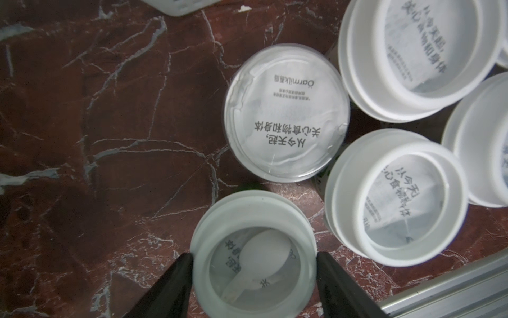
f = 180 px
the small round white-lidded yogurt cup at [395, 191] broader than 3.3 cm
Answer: Yes
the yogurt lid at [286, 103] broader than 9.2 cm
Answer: No
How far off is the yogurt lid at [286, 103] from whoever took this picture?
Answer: 10.2 cm
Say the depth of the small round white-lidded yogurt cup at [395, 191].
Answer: 10.1 cm
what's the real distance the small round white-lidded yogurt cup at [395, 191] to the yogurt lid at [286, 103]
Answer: 7.8 cm
